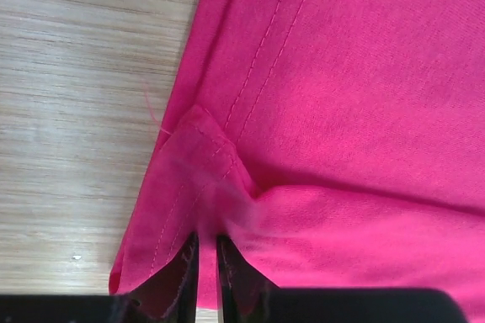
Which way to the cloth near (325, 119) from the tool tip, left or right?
right
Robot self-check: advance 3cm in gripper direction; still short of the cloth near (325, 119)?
No
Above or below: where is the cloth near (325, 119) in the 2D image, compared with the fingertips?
Above
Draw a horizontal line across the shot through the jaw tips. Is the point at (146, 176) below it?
No
